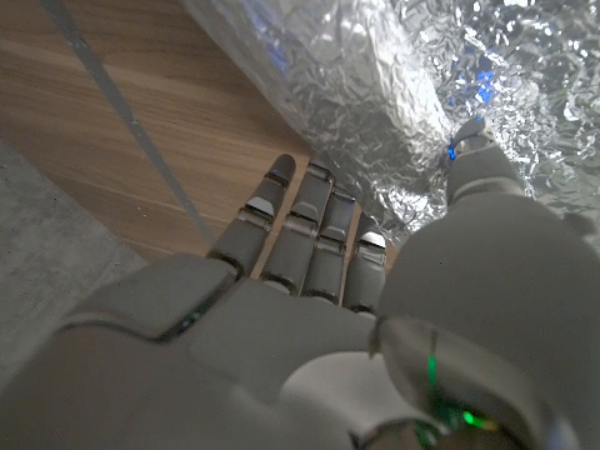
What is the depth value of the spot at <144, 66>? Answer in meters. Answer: 0.213 meters from the camera.
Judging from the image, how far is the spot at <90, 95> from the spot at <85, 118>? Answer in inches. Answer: Approximately 1.4 inches.
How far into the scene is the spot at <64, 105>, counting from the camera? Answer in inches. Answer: 11.2 inches, roughly.
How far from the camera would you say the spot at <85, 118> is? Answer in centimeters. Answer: About 28.7 centimeters.
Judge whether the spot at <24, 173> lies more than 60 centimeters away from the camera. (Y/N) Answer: N
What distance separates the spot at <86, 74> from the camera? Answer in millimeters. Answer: Around 240 millimeters.
